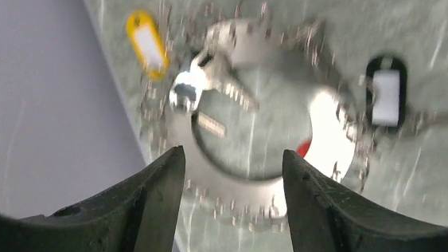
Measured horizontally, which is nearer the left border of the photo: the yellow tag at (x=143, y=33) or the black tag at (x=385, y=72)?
the yellow tag
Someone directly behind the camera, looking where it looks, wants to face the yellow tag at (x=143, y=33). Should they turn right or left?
left
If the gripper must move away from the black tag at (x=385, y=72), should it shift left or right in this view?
left
